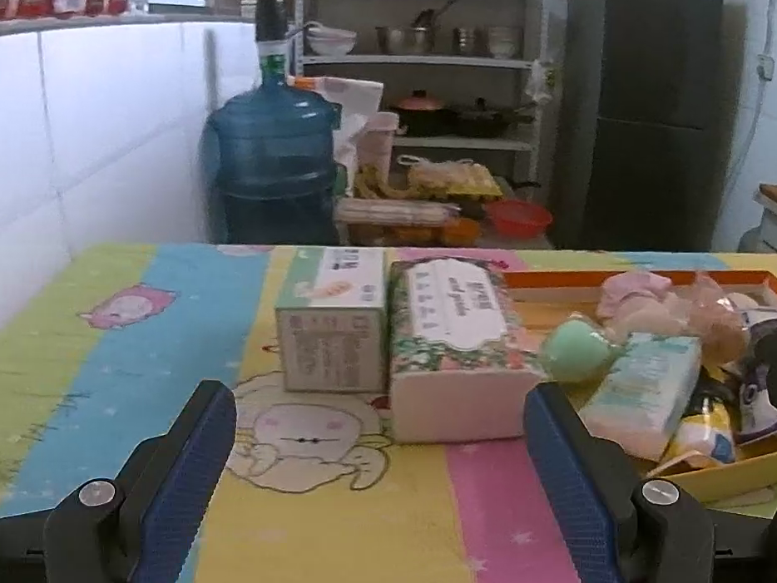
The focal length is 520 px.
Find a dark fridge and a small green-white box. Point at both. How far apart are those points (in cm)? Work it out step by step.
Dark fridge: pixel (640, 106), depth ≈ 177.1 cm
Small green-white box: pixel (331, 298), depth ≈ 30.3 cm
Difference across the image ≈ 119.6 cm
Depth difference = 177.1 − 30.3 = 146.8 cm
Straight-line distance = √(difference across the image² + depth difference²) = √(119.6² + 146.8²) = 189.4 cm
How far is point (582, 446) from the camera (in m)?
0.089
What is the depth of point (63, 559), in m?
0.054
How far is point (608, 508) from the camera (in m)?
0.072
